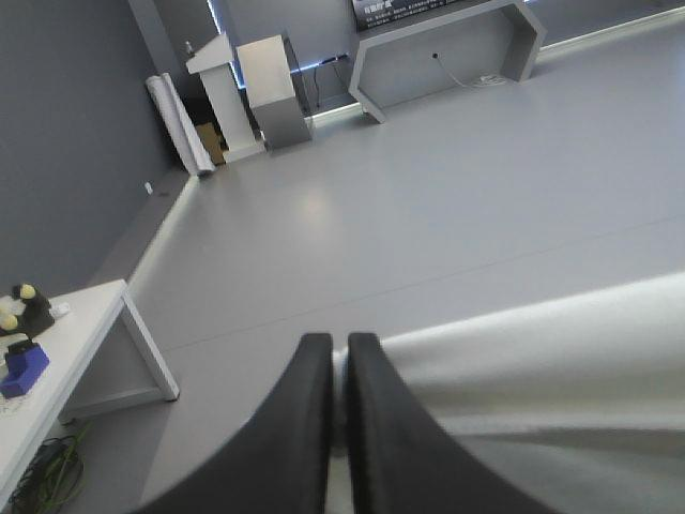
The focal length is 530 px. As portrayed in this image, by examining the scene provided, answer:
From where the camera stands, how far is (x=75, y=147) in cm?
364.9

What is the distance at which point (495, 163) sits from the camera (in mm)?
3608

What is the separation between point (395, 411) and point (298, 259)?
10.451 ft

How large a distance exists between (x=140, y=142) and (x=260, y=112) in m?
1.196

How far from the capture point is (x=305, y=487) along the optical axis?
0.064m

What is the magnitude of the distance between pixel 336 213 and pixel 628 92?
239.2cm

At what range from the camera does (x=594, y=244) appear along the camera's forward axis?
2491mm

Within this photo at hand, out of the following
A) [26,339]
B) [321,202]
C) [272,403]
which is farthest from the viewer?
[321,202]

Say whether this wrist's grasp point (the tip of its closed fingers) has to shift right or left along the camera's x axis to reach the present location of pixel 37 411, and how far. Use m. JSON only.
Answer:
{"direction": "left", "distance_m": 0.875}

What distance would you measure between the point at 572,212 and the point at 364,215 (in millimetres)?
1273

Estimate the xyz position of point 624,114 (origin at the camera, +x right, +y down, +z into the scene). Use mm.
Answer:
(1974, -806, 3690)

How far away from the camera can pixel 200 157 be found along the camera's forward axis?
5.555 meters

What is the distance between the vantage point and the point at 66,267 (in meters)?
3.236

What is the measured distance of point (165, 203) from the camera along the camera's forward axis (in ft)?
15.522

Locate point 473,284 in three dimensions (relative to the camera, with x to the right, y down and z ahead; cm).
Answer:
(63.8, 25.4, 250.0)

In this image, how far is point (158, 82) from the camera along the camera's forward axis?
5.284 meters

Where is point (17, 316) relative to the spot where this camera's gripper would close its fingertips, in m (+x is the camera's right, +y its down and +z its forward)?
(-1.166, 0.281, 1.824)

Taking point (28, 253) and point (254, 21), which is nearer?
point (28, 253)

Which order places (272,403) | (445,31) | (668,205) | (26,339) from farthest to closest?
(445,31)
(668,205)
(26,339)
(272,403)

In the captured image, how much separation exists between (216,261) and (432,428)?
3.593 m

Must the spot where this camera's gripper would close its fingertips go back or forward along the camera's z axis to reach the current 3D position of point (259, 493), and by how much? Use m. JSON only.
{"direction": "back", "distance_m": 0.059}

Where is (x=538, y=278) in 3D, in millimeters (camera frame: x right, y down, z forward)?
(899, 217, 2385)

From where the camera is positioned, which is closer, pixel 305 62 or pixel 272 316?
pixel 272 316

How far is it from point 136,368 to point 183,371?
264 millimetres

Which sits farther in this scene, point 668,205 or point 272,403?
point 668,205

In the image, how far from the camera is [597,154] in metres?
3.276

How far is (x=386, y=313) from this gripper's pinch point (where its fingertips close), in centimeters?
241.8
